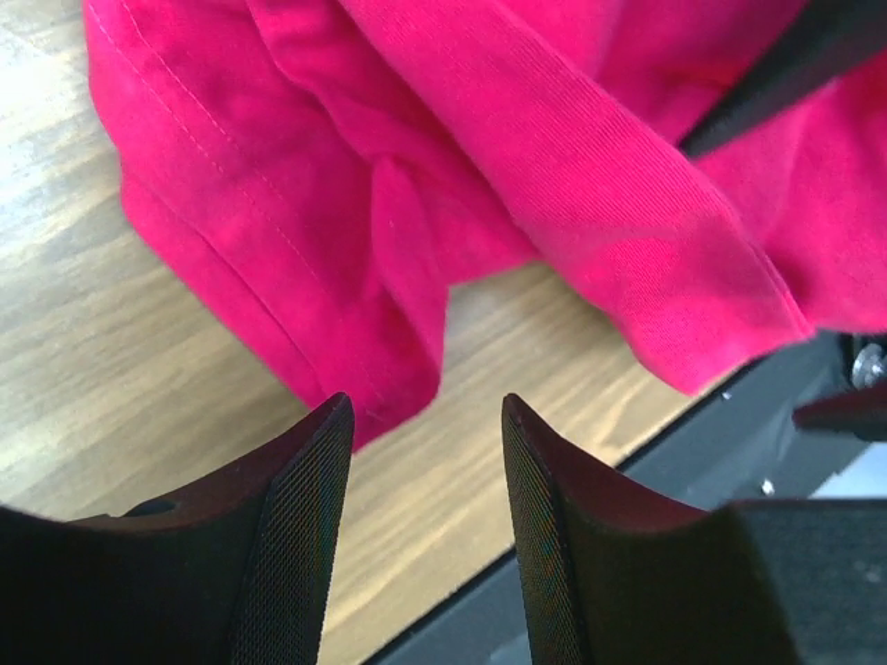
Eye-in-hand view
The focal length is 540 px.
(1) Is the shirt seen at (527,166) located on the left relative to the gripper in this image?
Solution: nope
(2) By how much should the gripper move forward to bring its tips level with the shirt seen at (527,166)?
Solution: 18 mm or so.
